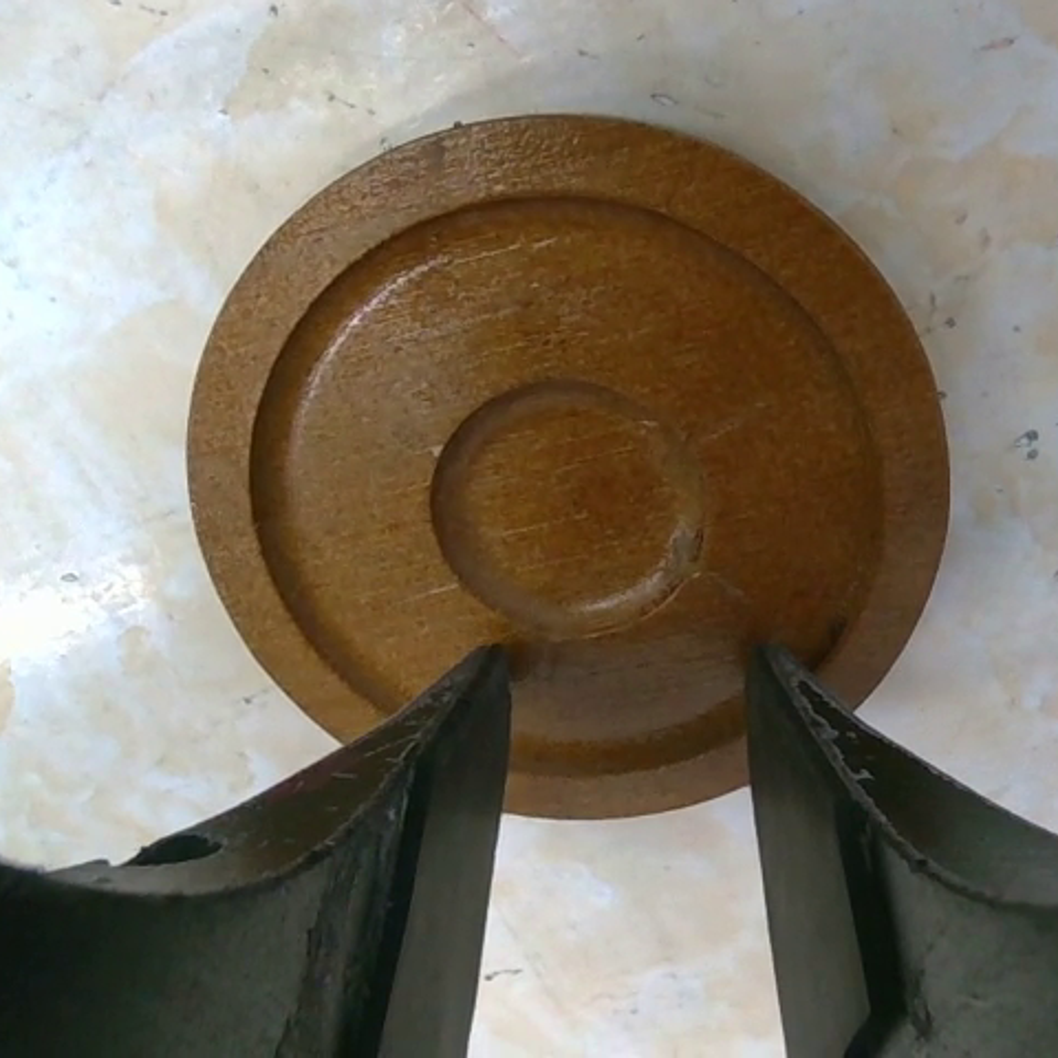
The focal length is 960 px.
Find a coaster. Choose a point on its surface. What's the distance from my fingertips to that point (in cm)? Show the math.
Where the fingertips would meet: at (625, 667), depth ≈ 14.9 cm
Coaster: at (569, 441), depth ≈ 14.1 cm
Ahead = object depth − fingertip depth = 14.1 − 14.9 = -0.8 cm
Right of the fingertips ≈ -0.8 cm
Down from the fingertips ≈ -3.4 cm
Distance = √(ahead² + right² + down²) = √((-0.8)² + (-0.8)² + (-3.4)²) = 3.6 cm
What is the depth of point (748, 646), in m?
0.154
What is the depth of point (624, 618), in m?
0.152
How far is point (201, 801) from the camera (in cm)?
17.6
